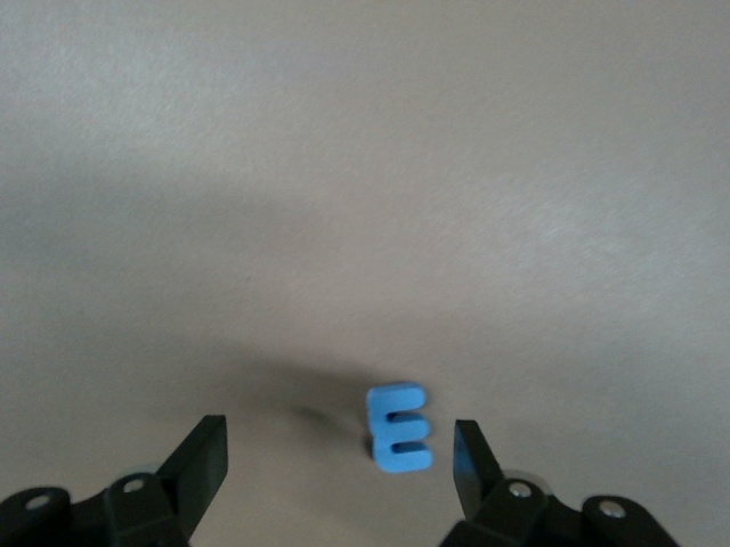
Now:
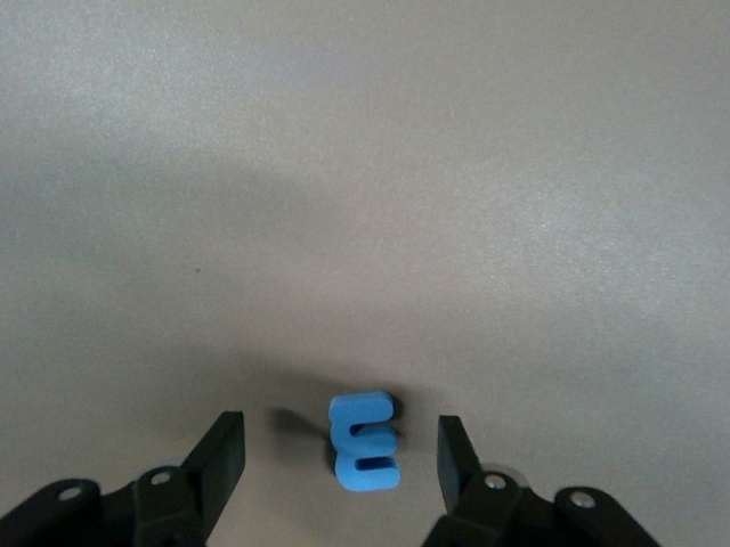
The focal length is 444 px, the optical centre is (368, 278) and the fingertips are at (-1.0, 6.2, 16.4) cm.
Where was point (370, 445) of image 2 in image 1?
[404, 431]
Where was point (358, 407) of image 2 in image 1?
[393, 397]
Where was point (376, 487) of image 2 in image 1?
[410, 468]
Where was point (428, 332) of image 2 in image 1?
[451, 328]
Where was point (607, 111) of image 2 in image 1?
[606, 127]
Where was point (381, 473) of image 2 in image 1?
[414, 456]
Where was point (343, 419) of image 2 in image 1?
[380, 408]
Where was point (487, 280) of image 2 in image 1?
[505, 280]
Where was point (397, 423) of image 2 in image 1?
[428, 410]
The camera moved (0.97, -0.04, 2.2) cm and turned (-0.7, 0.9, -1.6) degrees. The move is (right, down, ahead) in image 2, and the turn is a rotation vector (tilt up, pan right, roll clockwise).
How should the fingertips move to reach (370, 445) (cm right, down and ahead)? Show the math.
Same point in image 1: (404, 431)
Lens distortion: small
Corrected for the turn = (404, 431) rotated by (0.7, -0.9, 1.6) degrees = (393, 426)
Disparity in x = 393 − 370 = 23 px
Pixels from centre = 393 − 368 = 25 px
Depth = (focal length × move right − pixels from centre × move ahead) / disparity = (444 × 0.97 − 25 × 2.2) / 23 = (430.68 − 55) / 23 = 375.68 / 23 = 16.3 cm
Right of the camera = (x − centre x) × depth / focal length = (370 − 368) × 16.3 / 444 = 0.1 cm
Down from the camera = (y − centre y) × depth / focal length = (445 − 278) × 16.3 / 444 = 6.1 cm
From the fingertips = (right, down, depth) − fingertips = (0.1, 6.1, 16.3) − (-1.0, 6.2, 16.4) = (1.1, -0.1, -0.1) cm
Would the fingertips close on that exact spot? yes
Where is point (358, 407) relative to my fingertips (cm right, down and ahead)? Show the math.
Same point in image 1: (393, 397)
Lens distortion: small
Corrected for the turn = (393, 397) rotated by (0.7, -0.9, 1.6) degrees = (383, 392)
Disparity in x = 383 − 358 = 25 px
Pixels from centre = 383 − 368 = 15 px
Depth = (focal length × move right − pixels from centre × move ahead) / disparity = (444 × 0.97 − 15 × 2.2) / 25 = (430.68 − 33) / 25 = 397.68 / 25 = 15.9 cm
Right of the camera = (x − centre x) × depth / focal length = (358 − 368) × 15.9 / 444 = -0.4 cm
Down from the camera = (y − centre y) × depth / focal length = (407 − 278) × 15.9 / 444 = 4.6 cm
From the fingertips = (right, down, depth) − fingertips = (-0.4, 4.6, 15.9) − (-1.0, 6.2, 16.4) = (0.6, -1.6, -0.5) cm
Would the fingertips close on that exact spot? maybe
